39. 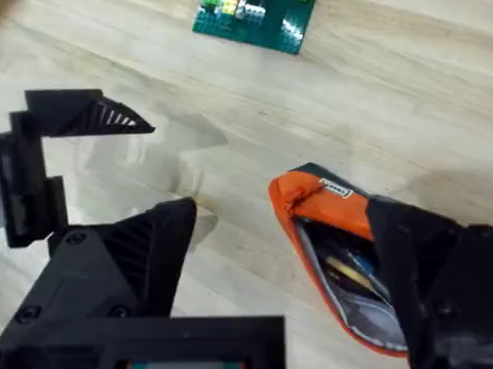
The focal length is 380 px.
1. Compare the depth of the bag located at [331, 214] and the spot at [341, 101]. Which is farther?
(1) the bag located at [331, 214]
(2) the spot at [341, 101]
2
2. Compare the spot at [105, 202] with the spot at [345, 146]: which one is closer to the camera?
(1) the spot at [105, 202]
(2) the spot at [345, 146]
2
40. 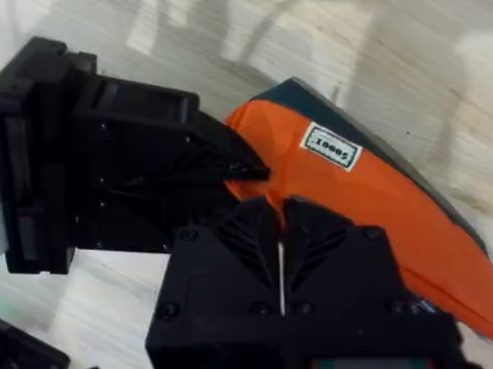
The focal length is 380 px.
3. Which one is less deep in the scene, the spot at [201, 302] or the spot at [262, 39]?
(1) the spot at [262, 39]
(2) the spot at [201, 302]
2
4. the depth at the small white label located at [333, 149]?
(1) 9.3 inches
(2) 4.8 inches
1
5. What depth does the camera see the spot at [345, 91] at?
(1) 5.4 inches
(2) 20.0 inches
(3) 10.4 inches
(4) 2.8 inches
3
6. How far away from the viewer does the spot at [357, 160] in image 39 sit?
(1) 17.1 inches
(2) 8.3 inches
1
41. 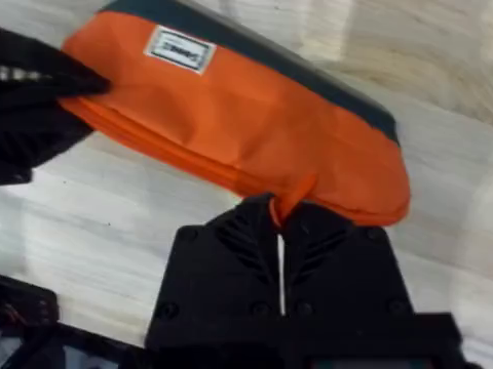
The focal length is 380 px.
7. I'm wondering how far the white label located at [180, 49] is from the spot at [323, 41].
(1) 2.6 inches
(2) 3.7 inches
2
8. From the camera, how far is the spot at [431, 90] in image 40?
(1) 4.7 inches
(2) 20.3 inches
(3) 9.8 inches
3
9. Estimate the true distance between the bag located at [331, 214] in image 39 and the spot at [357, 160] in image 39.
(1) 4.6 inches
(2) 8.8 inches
1
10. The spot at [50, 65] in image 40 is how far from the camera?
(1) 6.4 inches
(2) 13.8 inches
1
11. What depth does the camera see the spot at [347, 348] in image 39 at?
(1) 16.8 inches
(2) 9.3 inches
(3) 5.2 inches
1
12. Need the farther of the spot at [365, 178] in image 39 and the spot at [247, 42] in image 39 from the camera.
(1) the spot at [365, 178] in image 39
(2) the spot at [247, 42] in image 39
2
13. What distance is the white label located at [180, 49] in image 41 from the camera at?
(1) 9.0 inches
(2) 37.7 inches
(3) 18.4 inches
1
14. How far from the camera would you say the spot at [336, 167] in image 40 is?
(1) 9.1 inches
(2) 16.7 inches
1
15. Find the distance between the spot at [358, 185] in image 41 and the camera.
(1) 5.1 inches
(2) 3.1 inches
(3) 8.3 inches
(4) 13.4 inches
3
